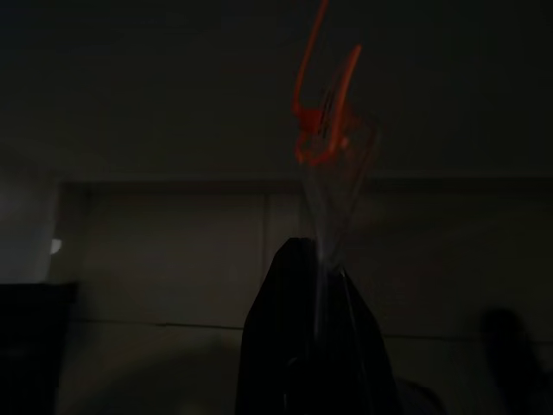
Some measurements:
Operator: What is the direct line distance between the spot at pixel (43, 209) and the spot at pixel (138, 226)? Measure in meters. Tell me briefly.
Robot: roughly 0.19 meters
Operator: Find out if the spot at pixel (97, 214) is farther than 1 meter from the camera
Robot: nope
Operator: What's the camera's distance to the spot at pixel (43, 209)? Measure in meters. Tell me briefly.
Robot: 0.65 meters, roughly.
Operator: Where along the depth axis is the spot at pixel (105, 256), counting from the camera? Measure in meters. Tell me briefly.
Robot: I'd say 0.77 meters.
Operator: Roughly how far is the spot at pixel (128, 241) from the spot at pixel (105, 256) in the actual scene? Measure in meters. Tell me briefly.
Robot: My estimate is 0.06 meters.
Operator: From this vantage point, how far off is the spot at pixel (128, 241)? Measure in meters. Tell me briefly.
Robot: 0.77 meters from the camera.
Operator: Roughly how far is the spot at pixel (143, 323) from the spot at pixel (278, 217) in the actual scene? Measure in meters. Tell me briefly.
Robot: Estimated: 0.38 meters.
